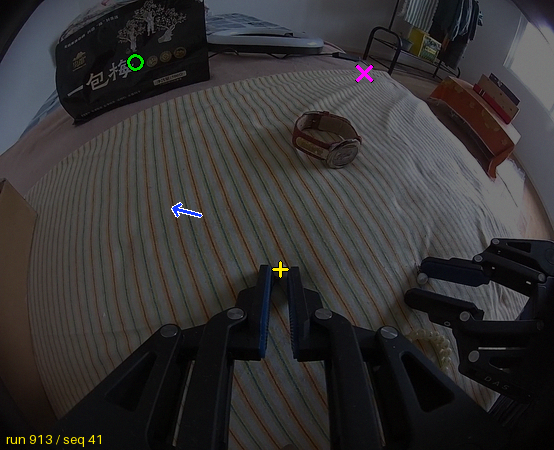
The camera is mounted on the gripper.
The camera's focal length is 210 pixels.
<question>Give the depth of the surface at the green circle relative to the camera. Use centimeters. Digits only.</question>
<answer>17.7</answer>
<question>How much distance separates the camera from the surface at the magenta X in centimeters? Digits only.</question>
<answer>30.5</answer>
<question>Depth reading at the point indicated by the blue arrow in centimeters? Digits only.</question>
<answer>13.7</answer>
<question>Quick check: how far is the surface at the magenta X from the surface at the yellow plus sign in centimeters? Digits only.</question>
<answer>38.5</answer>
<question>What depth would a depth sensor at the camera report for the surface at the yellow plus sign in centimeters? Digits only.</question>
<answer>12.1</answer>
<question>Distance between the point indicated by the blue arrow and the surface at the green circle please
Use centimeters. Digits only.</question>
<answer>23.5</answer>
